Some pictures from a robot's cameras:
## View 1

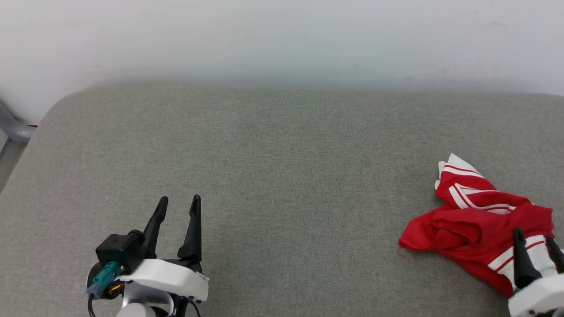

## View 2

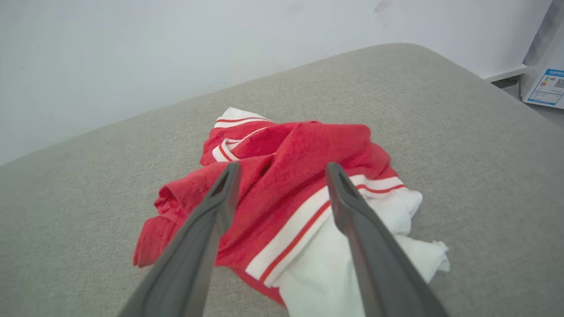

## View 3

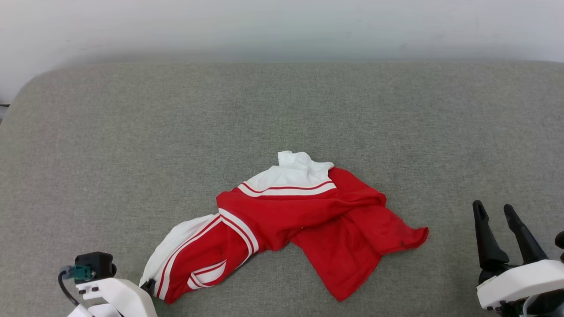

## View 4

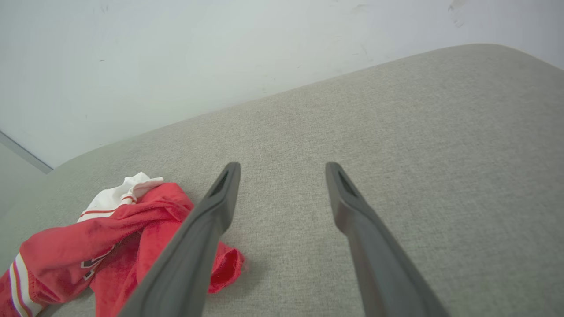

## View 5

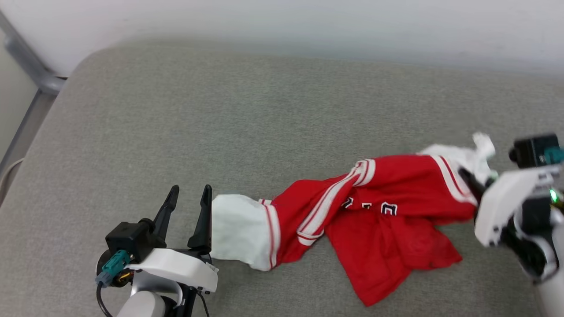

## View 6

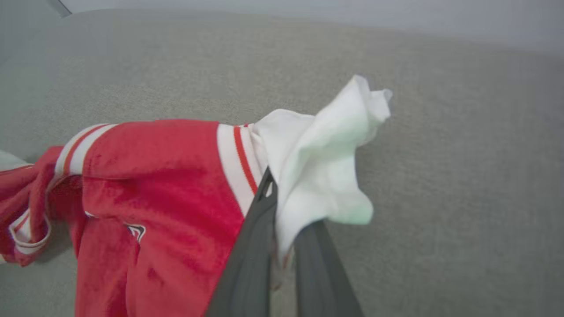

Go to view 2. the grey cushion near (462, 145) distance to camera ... 204 millimetres
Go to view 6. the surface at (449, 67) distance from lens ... 211 millimetres
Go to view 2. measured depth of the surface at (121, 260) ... 202 millimetres
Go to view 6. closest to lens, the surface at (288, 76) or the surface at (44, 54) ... The surface at (288, 76)
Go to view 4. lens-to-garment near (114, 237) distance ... 187 millimetres
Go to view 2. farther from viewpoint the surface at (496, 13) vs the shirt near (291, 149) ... The surface at (496, 13)
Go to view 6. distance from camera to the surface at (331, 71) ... 223 millimetres
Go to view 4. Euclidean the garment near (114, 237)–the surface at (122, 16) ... 535 millimetres
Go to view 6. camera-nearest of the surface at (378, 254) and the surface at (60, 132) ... The surface at (378, 254)
